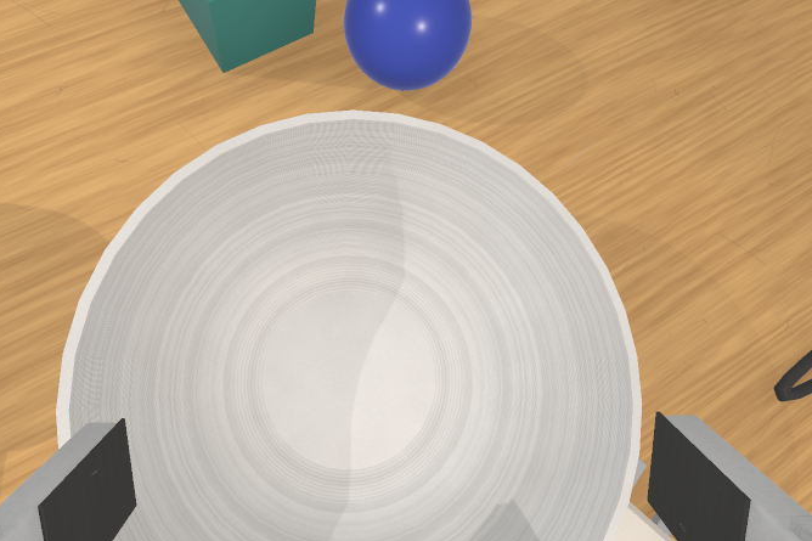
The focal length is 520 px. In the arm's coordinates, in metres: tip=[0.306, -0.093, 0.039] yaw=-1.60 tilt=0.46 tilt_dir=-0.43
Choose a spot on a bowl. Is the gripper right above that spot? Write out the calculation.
Bowl: at (357, 368)
Spot straight below the gripper: (340, 417)
Error right in the image ≈ 0.006 m
Error up in the image ≈ 0.018 m
Image right, in the arm's axes = (cos(yaw), sin(yaw)) = (cos(-1.60), sin(-1.60)) = (-0.029, -1.000)
Image up, in the arm's axes = (-sin(yaw), cos(yaw)) = (1.000, -0.029)
Move = error right × image right + error up × image up = 0.006 × (-0.029, -1.000) + 0.018 × (1.000, -0.029) = (0.018, -0.007) m
New position = tip + move = (0.306, -0.093) + (0.018, -0.007) = (0.324, -0.100) m
Length of the move = √(0.018² + (-0.007)²) = 0.019 m
Lined up (within 0.02 m)? 0.019 < 0.02, so yes
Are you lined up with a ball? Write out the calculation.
Ball: at (407, 21)
Spot straight below the gripper: (340, 417)
Error right in the image ≈ 0.019 m
Error up in the image ≈ 0.139 m
Image right, in the arm's axes = (cos(yaw), sin(yaw)) = (cos(-1.60), sin(-1.60)) = (-0.029, -1.000)
Image up, in the arm's axes = (-sin(yaw), cos(yaw)) = (1.000, -0.029)
Move = error right × image right + error up × image up = 0.019 × (-0.029, -1.000) + 0.139 × (1.000, -0.029) = (0.138, -0.023) m
New position = tip + move = (0.306, -0.093) + (0.138, -0.023) = (0.444, -0.116) m
Length of the move = √(0.138² + (-0.023)²) = 0.140 m
Lined up (within 0.02 m)? 0.140 ≥ 0.02, so no
